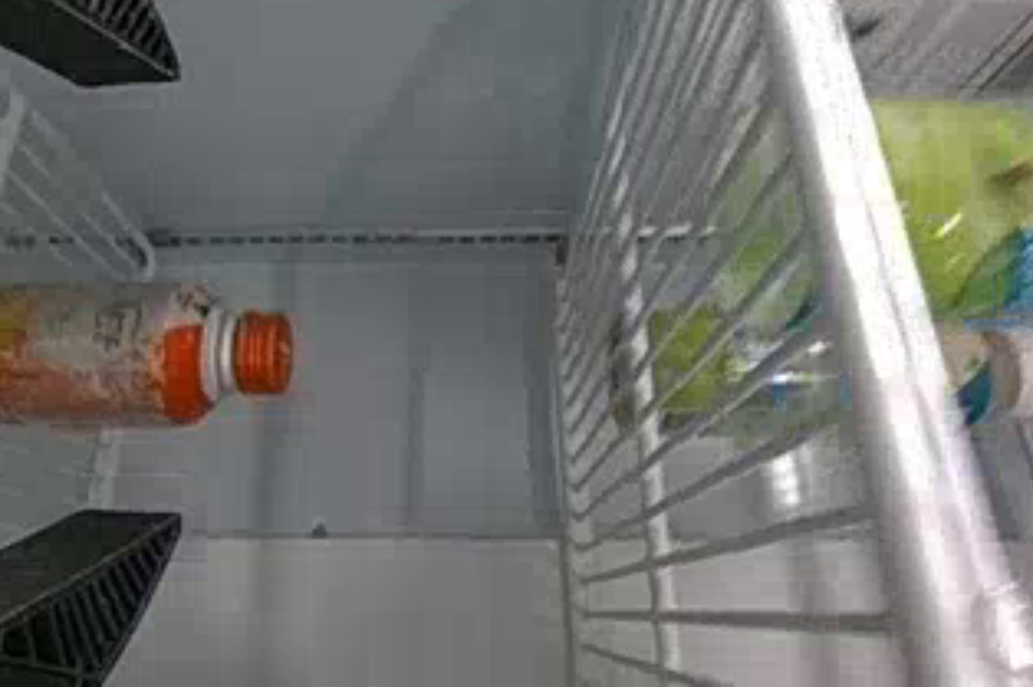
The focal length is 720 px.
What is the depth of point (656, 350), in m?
0.240
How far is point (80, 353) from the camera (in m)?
0.288
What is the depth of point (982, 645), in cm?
9.2
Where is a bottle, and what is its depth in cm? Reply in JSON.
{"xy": [103, 356], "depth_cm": 28.8}
